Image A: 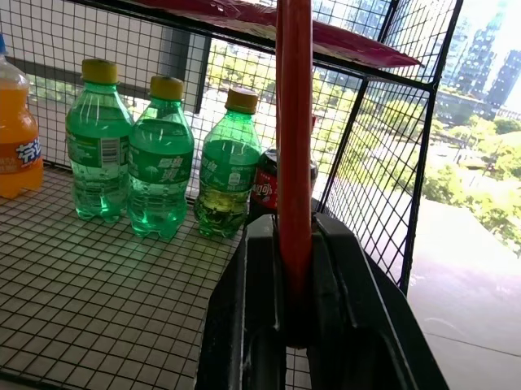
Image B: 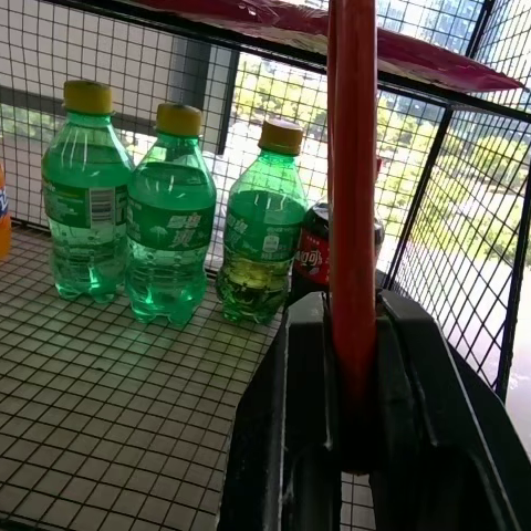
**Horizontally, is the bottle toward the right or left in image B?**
Left

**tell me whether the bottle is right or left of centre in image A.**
Left

